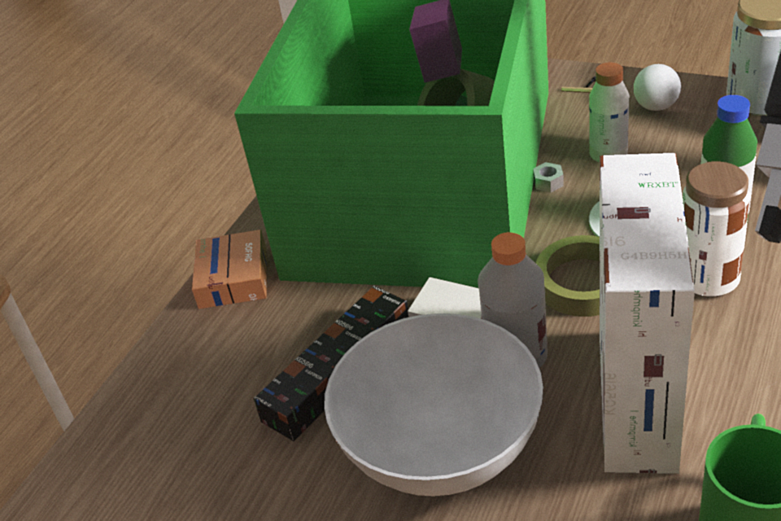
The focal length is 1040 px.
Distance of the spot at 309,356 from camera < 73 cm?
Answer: no
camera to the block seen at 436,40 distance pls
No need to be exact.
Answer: 116 cm
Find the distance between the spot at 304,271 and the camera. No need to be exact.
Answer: 113 cm
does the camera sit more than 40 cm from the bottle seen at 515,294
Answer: yes
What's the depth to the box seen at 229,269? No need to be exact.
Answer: 112 cm
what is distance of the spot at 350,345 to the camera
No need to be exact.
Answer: 100 cm
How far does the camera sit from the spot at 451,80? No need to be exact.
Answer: 122 cm
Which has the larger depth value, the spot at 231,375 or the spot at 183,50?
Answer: the spot at 183,50
